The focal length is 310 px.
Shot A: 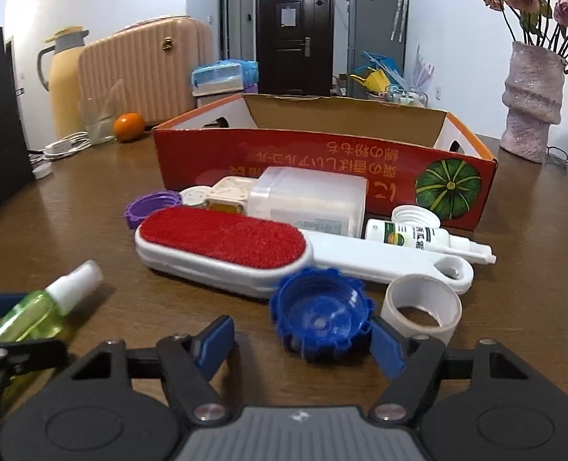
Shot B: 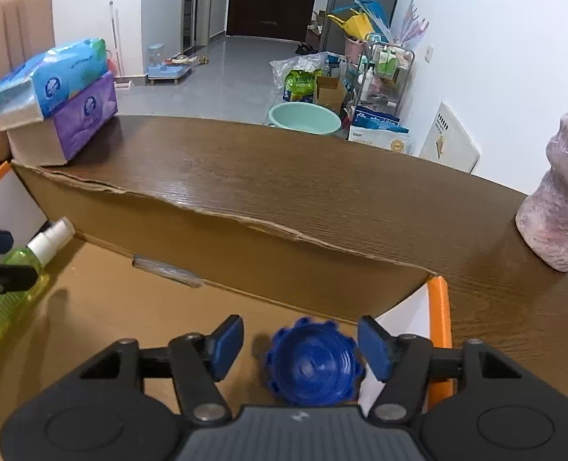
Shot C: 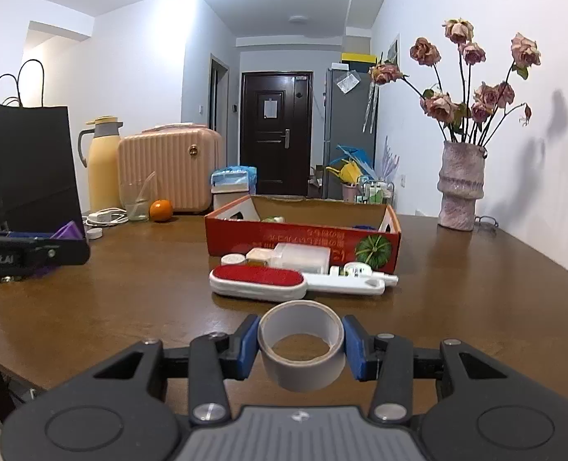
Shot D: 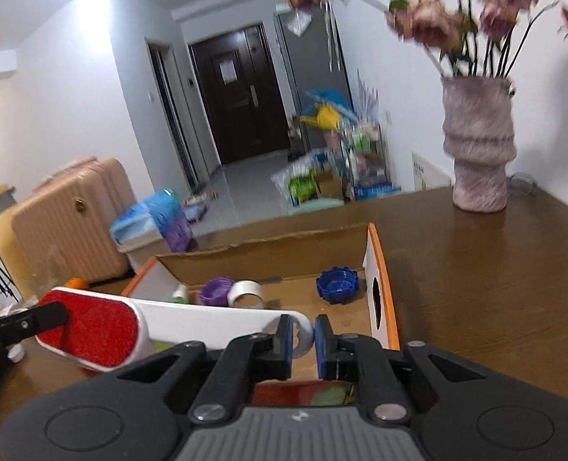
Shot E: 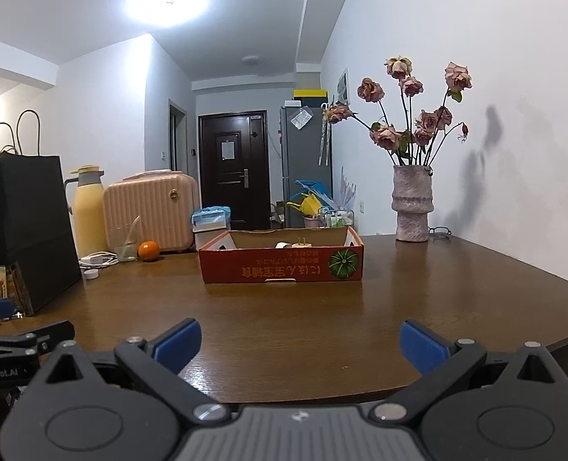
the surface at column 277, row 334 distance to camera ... 0.39 metres.
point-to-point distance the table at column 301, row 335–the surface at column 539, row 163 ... 0.68 metres.
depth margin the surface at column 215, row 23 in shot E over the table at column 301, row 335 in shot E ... 2.38 metres.
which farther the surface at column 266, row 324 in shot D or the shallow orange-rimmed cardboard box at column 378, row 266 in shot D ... The shallow orange-rimmed cardboard box at column 378, row 266 in shot D.
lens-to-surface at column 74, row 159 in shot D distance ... 2.51 metres.
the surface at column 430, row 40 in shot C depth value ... 1.35 metres.
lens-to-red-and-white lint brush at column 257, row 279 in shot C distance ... 0.39 metres.
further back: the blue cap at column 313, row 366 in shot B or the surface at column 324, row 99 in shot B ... The surface at column 324, row 99 in shot B.
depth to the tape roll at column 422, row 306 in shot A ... 0.17 metres.
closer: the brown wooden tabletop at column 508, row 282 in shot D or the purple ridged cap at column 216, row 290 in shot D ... The brown wooden tabletop.
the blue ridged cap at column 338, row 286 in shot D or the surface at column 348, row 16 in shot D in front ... The blue ridged cap at column 338, row 286 in shot D.
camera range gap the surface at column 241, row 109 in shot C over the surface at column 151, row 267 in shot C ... 4.39 metres.
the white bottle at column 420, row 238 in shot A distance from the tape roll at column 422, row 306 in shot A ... 0.05 metres.
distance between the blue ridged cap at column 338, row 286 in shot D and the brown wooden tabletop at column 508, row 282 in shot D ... 0.22 metres.
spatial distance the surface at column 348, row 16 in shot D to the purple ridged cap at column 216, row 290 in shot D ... 2.32 metres.
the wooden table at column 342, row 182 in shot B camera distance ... 0.30 metres.
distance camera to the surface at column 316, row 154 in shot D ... 2.80 metres.
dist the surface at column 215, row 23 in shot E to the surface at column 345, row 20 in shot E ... 1.46 metres.
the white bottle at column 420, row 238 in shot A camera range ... 0.19 metres.
